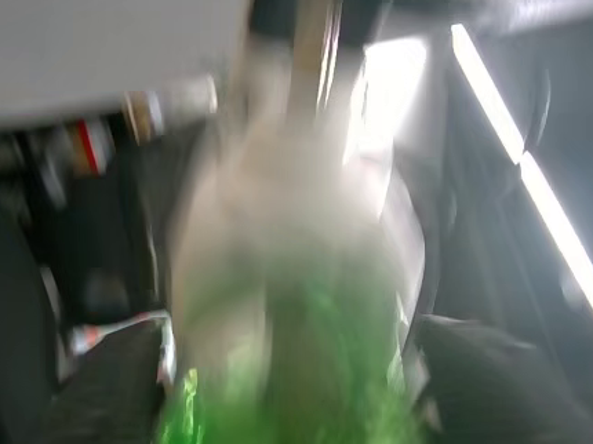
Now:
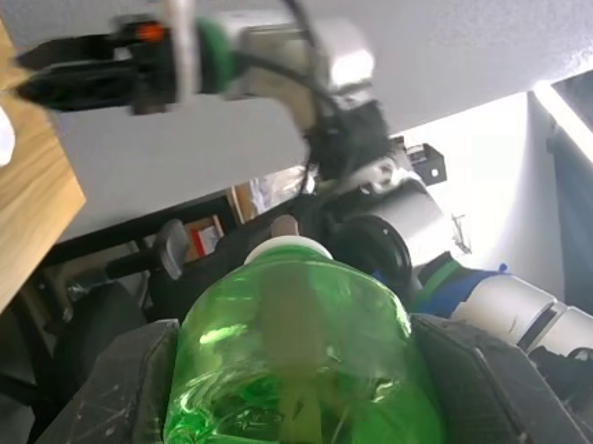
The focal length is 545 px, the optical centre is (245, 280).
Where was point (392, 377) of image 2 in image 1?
moved
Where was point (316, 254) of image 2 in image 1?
moved
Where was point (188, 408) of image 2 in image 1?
moved
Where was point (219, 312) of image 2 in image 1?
moved
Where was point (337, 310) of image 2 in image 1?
moved
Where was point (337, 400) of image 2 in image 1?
moved
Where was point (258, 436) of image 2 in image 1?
moved
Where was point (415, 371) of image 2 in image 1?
on the gripper
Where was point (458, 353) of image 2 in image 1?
on the gripper
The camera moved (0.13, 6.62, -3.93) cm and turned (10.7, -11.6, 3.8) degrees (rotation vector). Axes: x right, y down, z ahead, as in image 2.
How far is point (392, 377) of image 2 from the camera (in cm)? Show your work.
In image 1: it moved, so can't triangulate
Depth by eye ≈ 7.7 cm
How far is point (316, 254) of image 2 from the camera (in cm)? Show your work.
In image 1: it moved, so can't triangulate
Depth by eye ≈ 10.4 cm
